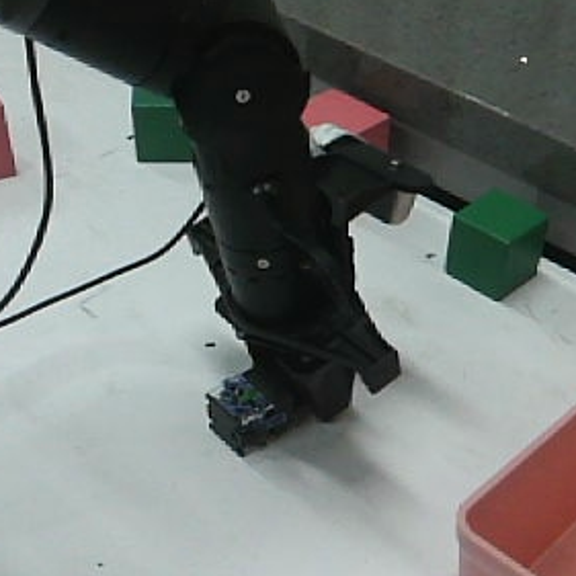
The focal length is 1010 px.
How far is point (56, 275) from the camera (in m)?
0.69
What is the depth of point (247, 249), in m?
0.48
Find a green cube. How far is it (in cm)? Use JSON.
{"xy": [499, 232], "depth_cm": 66.9}
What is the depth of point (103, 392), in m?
0.61
